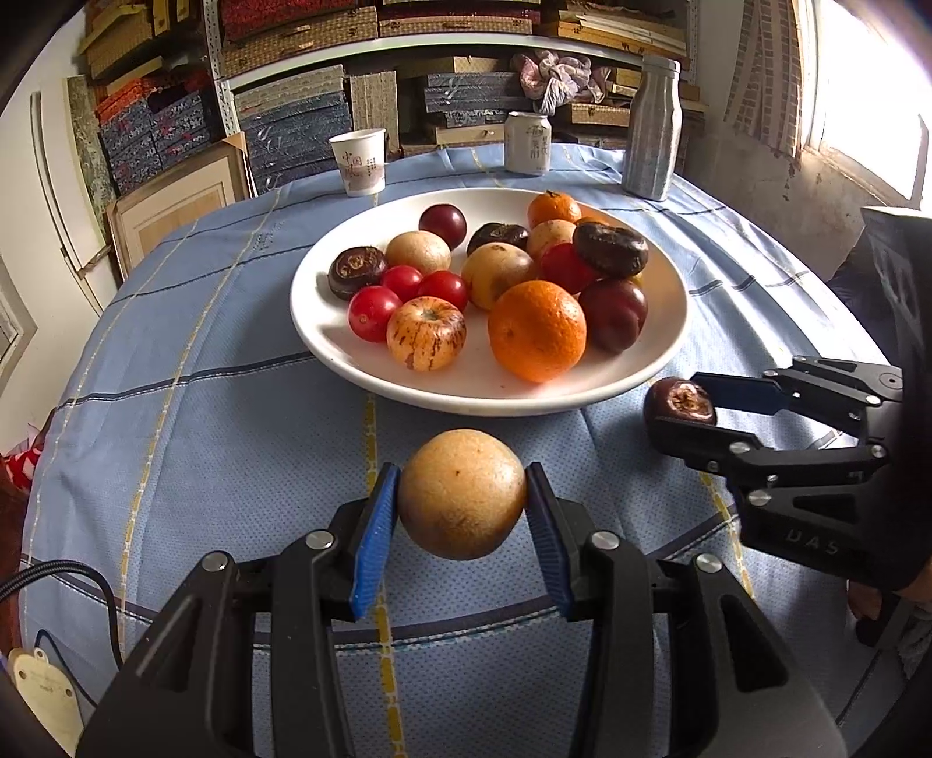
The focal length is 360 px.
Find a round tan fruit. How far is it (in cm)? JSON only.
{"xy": [462, 494], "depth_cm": 10.2}
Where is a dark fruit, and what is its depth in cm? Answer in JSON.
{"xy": [679, 400], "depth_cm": 14.9}
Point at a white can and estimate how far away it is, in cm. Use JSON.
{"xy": [528, 143], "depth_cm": 39.3}
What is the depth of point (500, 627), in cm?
11.2
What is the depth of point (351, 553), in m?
0.075
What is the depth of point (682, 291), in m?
0.186
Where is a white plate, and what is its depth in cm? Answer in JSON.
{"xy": [664, 350], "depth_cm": 15.3}
